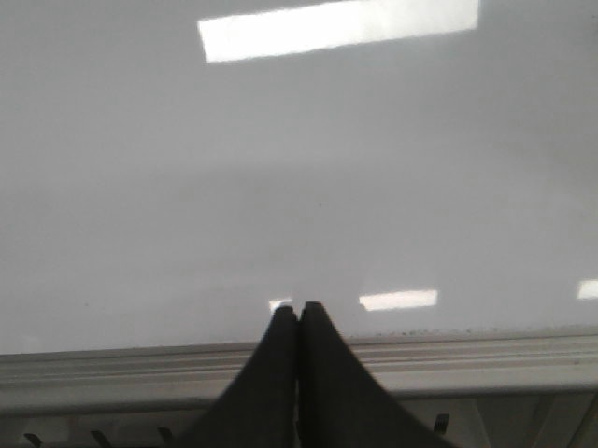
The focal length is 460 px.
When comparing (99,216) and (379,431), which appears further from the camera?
(99,216)

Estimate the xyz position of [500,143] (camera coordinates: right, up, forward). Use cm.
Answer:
(9.8, 3.5, 22.8)

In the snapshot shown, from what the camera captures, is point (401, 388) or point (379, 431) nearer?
point (379, 431)

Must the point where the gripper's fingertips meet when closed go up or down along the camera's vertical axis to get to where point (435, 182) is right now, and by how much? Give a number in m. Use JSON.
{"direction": "up", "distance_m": 0.048}

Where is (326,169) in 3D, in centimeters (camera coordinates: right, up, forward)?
(1.2, 2.3, 23.2)

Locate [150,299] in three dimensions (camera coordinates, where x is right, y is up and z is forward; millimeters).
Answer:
(-76, -43, 230)

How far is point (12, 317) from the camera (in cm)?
23.1

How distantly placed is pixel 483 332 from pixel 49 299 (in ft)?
0.70

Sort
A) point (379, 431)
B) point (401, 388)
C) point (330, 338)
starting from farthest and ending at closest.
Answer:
point (401, 388) > point (330, 338) > point (379, 431)

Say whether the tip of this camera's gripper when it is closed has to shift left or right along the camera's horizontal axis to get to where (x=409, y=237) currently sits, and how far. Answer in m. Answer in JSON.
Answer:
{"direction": "right", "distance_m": 0.052}

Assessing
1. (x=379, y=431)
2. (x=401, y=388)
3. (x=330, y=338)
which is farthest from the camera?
(x=401, y=388)

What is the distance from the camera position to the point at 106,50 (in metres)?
0.24

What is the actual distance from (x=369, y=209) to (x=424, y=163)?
0.04 meters

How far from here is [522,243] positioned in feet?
0.72

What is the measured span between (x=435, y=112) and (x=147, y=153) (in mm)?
148

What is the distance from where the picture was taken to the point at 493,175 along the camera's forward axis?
22.6 cm

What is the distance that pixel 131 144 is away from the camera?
23.5 cm

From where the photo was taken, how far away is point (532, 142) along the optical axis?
0.23 metres

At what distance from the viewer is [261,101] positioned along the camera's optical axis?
23.6 centimetres

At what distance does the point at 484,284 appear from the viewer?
0.22 m

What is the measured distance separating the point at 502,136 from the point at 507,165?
0.01 metres

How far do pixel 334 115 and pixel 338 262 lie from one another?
7.5cm

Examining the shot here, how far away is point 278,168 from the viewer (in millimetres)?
233

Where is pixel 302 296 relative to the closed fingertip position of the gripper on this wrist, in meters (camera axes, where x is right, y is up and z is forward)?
(-0.001, -0.009, 0.112)

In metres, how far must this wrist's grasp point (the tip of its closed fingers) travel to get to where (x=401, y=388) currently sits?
0.12

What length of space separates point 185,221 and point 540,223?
17.4 centimetres
